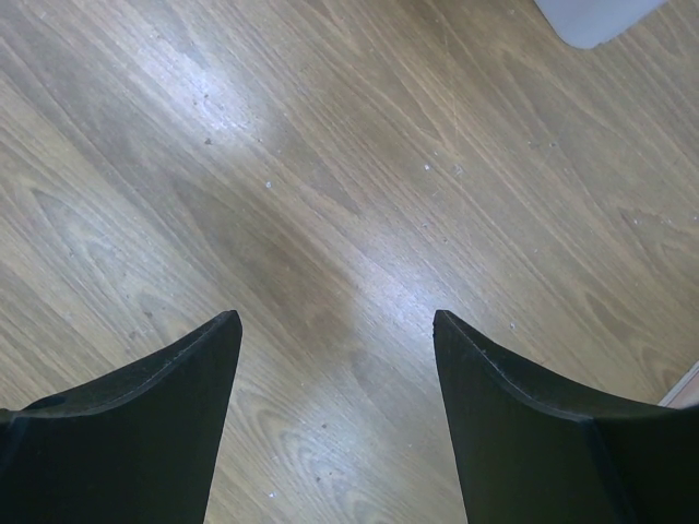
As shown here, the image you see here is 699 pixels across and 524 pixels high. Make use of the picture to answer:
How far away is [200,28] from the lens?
26.8 cm

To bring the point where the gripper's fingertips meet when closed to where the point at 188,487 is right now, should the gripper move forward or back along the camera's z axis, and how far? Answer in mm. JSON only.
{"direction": "back", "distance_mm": 48}

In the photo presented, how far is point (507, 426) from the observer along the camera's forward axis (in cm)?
7.9

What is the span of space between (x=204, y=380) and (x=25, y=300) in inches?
8.71

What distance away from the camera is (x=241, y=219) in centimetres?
27.2

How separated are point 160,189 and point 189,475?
209 millimetres

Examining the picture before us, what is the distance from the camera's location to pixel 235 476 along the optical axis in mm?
275

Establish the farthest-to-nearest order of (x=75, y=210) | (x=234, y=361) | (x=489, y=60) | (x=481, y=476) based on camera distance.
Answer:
(x=489, y=60)
(x=75, y=210)
(x=234, y=361)
(x=481, y=476)

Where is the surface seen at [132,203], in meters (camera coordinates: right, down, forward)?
(-0.137, -0.038, 0.266)

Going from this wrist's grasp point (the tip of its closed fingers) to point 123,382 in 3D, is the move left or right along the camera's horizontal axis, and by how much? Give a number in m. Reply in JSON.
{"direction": "left", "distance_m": 0.041}

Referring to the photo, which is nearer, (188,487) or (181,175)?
(188,487)

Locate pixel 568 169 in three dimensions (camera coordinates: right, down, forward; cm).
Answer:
(14.7, -6.4, 29.0)

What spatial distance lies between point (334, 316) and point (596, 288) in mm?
182

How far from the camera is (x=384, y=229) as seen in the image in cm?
28.0

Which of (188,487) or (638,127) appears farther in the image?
(638,127)

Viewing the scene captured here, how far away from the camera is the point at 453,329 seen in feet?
0.40

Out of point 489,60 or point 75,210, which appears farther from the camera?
point 489,60

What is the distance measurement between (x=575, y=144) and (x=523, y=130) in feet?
0.12

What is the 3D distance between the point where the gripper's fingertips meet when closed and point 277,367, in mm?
142

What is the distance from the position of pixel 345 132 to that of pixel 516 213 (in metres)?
0.13

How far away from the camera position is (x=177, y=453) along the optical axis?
0.314 ft

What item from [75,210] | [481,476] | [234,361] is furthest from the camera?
[75,210]

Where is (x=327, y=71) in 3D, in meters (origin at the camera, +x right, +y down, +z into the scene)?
(-0.016, -0.124, 0.275)

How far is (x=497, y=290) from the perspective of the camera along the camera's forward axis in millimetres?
288

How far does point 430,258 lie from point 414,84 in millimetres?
114

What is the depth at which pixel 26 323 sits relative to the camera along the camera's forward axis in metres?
0.26

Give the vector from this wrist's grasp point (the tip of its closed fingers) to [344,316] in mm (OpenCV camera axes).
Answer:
(1, 14, 130)
